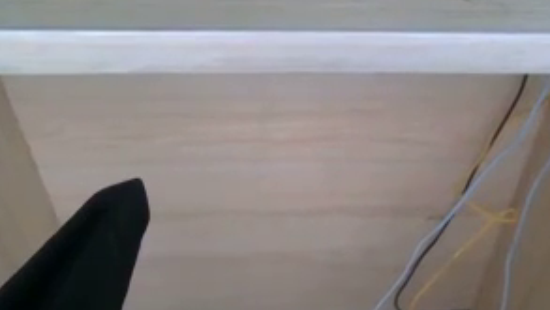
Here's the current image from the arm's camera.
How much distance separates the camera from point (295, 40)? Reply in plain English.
From the viewpoint of this photo, point (295, 40) is 0.24 meters away.
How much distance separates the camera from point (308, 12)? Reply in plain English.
From the viewpoint of this photo, point (308, 12) is 0.25 meters away.
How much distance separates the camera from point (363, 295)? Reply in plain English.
From the viewpoint of this photo, point (363, 295) is 1.14 meters away.
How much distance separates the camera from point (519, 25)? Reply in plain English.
From the viewpoint of this photo, point (519, 25) is 0.25 meters away.
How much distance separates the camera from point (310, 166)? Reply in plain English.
From the viewpoint of this photo, point (310, 166) is 0.92 meters away.
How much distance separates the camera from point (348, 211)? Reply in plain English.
From the viewpoint of this photo, point (348, 211) is 0.99 meters away.
